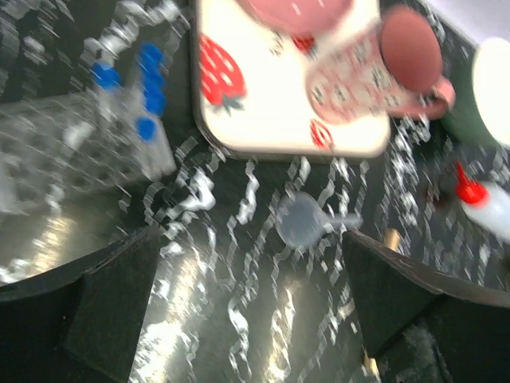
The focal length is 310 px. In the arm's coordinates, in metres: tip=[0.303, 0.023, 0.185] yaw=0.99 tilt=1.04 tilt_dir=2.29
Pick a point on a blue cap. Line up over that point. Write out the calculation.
Blue cap: pixel (146, 127)
Going straight down, the gripper lands at: (178, 231)
Gap right in the picture ≈ -0.042 m
Gap up in the picture ≈ 0.078 m
Picture right, in the arm's axes = (cos(yaw), sin(yaw)) = (cos(0.99), sin(0.99)) = (0.549, 0.836)
Picture up, in the arm's axes = (-sin(yaw), cos(yaw)) = (-0.836, 0.549)
Move = gap right × picture right + gap up × picture up = -0.042 × (0.549, 0.836) + 0.078 × (-0.836, 0.549) = (-0.088, 0.008) m
New position = tip + move = (0.303, 0.023) + (-0.088, 0.008) = (0.215, 0.031) m
Distance to move = √((-0.088)² + 0.008²) = 0.088 m
Already lined up (within 0.02 m)? 0.088 ≥ 0.02, so no
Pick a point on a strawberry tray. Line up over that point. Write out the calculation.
Strawberry tray: pixel (253, 111)
Going straight down, the gripper lands at: (178, 231)
Gap right in the picture ≈ 0.077 m
Gap up in the picture ≈ 0.134 m
Picture right, in the arm's axes = (cos(yaw), sin(yaw)) = (cos(0.99), sin(0.99)) = (0.549, 0.836)
Picture up, in the arm's axes = (-sin(yaw), cos(yaw)) = (-0.836, 0.549)
Move = gap right × picture right + gap up × picture up = 0.077 × (0.549, 0.836) + 0.134 × (-0.836, 0.549) = (-0.070, 0.138) m
New position = tip + move = (0.303, 0.023) + (-0.070, 0.138) = (0.233, 0.161) m
Distance to move = √((-0.070)² + 0.138²) = 0.155 m
Already lined up (within 0.02 m)? 0.155 ≥ 0.02, so no
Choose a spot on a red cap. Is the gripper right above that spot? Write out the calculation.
Red cap: pixel (472, 191)
Going straight down, the gripper lands at: (178, 231)
Gap right in the picture ≈ 0.408 m
Gap up in the picture ≈ 0.060 m
Picture right, in the arm's axes = (cos(yaw), sin(yaw)) = (cos(0.99), sin(0.99)) = (0.549, 0.836)
Picture up, in the arm's axes = (-sin(yaw), cos(yaw)) = (-0.836, 0.549)
Move = gap right × picture right + gap up × picture up = 0.408 × (0.549, 0.836) + 0.060 × (-0.836, 0.549) = (0.174, 0.374) m
New position = tip + move = (0.303, 0.023) + (0.174, 0.374) = (0.477, 0.397) m
Distance to move = √(0.174² + 0.374²) = 0.412 m
Lined up (within 0.02 m)? 0.412 ≥ 0.02, so no
